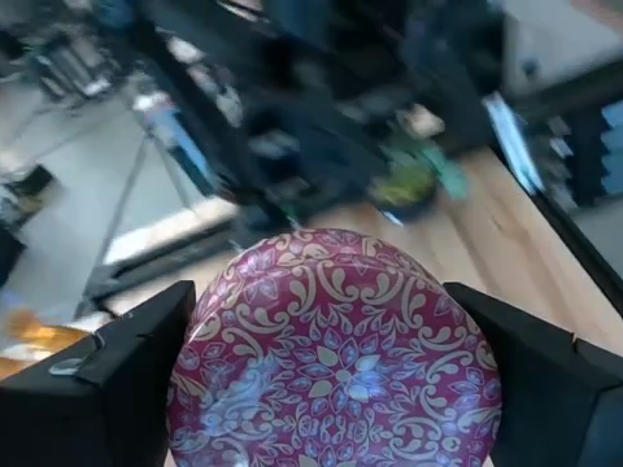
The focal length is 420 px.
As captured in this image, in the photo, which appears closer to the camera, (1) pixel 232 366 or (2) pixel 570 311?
(1) pixel 232 366

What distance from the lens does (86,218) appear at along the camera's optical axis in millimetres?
3108

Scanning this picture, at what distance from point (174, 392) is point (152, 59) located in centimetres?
53.6

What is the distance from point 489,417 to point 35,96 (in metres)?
5.272

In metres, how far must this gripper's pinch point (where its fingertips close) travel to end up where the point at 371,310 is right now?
0.039

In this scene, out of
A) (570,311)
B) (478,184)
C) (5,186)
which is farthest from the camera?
(5,186)

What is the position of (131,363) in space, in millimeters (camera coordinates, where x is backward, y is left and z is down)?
(-68, 30, 22)

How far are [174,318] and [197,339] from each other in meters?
0.018

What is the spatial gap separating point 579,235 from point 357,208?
0.294 metres

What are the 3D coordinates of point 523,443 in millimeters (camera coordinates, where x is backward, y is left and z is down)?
(-79, -39, 39)

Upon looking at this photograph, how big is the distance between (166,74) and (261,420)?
21.51 inches

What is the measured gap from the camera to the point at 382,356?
73 millimetres

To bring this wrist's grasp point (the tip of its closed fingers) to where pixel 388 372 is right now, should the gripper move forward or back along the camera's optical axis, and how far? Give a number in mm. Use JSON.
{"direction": "back", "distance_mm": 36}

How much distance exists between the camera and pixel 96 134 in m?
4.178

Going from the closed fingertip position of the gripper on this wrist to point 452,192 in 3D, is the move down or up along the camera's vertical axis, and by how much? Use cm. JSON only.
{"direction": "up", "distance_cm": 7.4}

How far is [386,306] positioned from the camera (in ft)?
0.237

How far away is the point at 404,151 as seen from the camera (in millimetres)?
573

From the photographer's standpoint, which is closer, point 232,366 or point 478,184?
point 232,366

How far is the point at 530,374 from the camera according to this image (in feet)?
0.251

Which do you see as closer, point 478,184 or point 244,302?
point 244,302

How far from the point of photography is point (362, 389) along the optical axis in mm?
74

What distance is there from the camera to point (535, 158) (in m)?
0.556

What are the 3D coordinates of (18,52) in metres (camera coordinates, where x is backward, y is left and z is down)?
(-3.959, 2.911, -1.803)

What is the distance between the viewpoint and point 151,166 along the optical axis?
3163 mm

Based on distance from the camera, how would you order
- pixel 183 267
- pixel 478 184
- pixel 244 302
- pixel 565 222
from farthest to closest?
1. pixel 183 267
2. pixel 478 184
3. pixel 565 222
4. pixel 244 302

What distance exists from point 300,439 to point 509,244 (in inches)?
19.33

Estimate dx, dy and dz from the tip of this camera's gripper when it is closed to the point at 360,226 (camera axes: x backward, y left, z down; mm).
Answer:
(-526, -69, -31)
